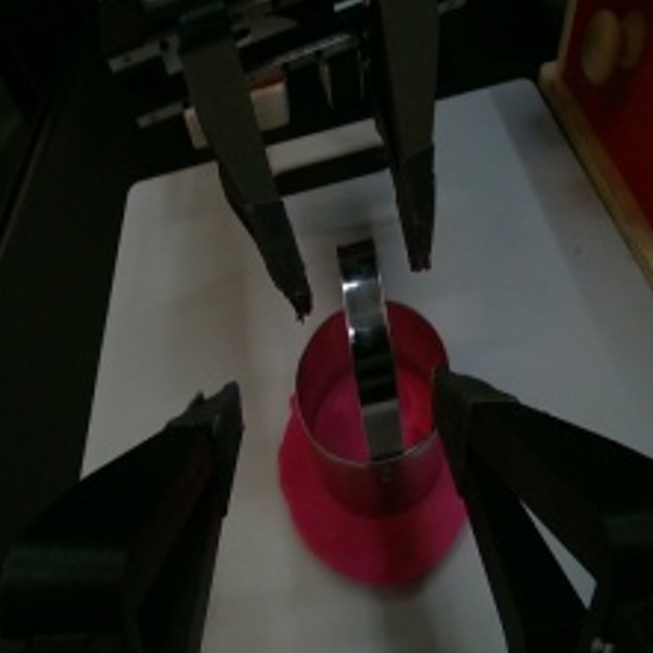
> For this image, determine the depth of the spot at (341,146). Give it in mm. Format: JSON
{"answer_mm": 311}
> Of the spot at (143,359) and the spot at (444,551), which is a longer way from the camera? Format: JSON
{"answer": "spot at (143,359)"}
> Compute the depth of the spot at (613,93) in camera coordinates. Give it in mm. Format: JSON
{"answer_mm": 238}
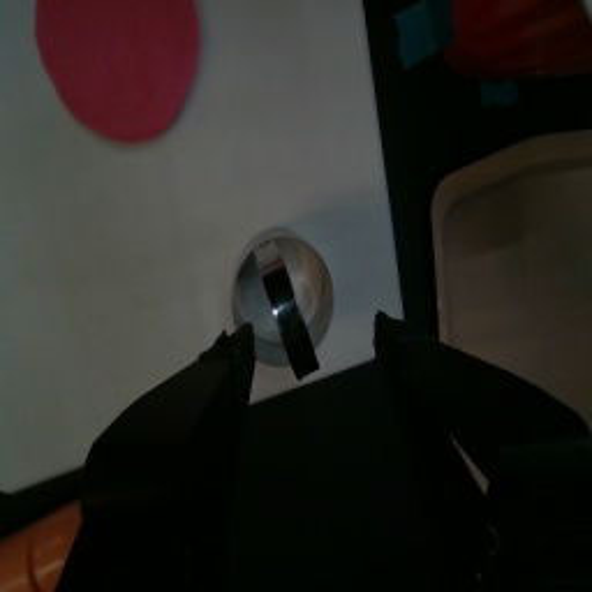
> For this image, determine the depth of the spot at (84,257). Give it in mm. Format: JSON
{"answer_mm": 215}
> Of the spot at (382,75) and the spot at (304,544), which is a longer way from the camera? Format: JSON
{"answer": "spot at (304,544)"}
> Compute the depth of the spot at (401,260) in camera coordinates. Give it in mm. Format: JSON
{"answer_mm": 243}
